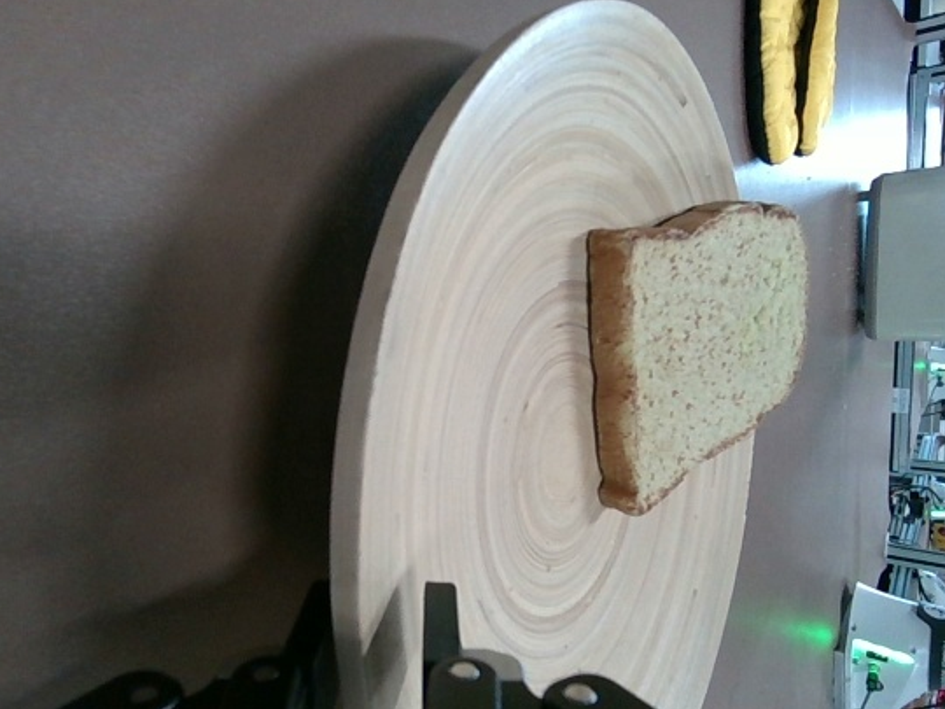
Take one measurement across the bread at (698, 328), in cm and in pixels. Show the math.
True span ≈ 11.1 cm
Edge pixels: (695, 209), (702, 461)
Span in pixels = √((702 − 695)² + (461 − 209)²) = 252 px
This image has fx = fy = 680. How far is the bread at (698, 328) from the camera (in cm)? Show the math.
Distance from the camera = focal length × true span / span in pixels = 680 × 11.1 / 252 = 30.0 cm
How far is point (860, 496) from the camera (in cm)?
117.8
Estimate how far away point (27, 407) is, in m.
0.124
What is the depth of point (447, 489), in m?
0.193
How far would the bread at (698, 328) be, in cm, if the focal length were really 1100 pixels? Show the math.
Distance from the camera = focal length × true span / span in pixels = 1100 × 11.1 / 252 = 48.5 cm
